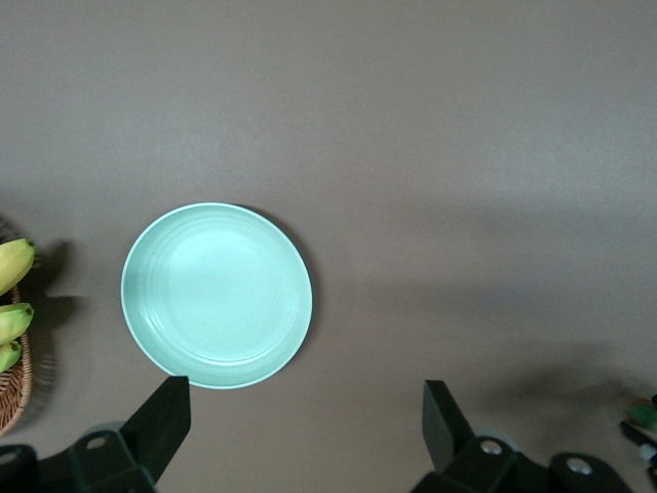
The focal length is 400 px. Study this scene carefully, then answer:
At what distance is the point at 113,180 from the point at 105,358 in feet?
0.67

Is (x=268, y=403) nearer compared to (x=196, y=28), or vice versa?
(x=196, y=28)

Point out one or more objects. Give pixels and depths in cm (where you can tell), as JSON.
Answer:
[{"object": "wicker basket", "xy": [12, 395]}, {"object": "mint-green plate", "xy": [216, 298], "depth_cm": 43.0}]

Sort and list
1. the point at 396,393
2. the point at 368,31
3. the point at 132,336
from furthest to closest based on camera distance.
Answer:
1. the point at 396,393
2. the point at 132,336
3. the point at 368,31

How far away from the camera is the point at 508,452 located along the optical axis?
102 mm

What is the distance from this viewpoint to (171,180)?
414mm

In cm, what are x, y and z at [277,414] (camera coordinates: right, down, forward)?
(-6.2, 18.8, 45.6)

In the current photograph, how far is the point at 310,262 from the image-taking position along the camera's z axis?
42.4 cm

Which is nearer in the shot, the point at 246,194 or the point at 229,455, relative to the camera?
the point at 246,194

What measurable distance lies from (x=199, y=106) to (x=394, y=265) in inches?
10.16

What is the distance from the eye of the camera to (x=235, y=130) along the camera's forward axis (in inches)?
15.87

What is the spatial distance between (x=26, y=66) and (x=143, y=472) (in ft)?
1.55

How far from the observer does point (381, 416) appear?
1.486 ft

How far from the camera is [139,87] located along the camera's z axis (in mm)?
398

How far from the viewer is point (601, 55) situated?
0.38 meters

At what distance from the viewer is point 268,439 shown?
0.46 meters

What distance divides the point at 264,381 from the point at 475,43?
0.41 metres

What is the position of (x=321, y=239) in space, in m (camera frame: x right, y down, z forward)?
(-0.010, -0.012, 0.420)
